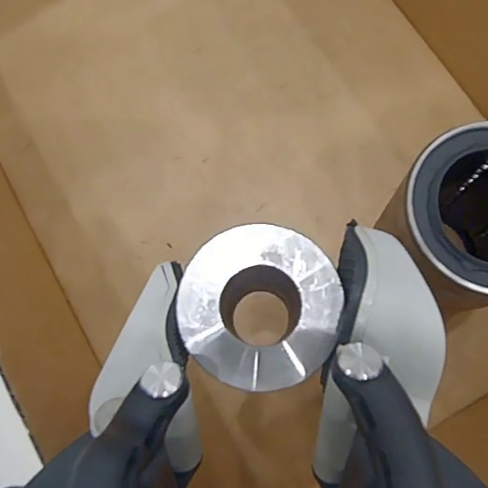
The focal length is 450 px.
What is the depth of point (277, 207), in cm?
19.8
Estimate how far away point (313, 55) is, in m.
0.21
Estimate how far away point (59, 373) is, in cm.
15.5
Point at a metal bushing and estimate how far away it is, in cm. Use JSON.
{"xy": [247, 260], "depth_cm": 11.1}
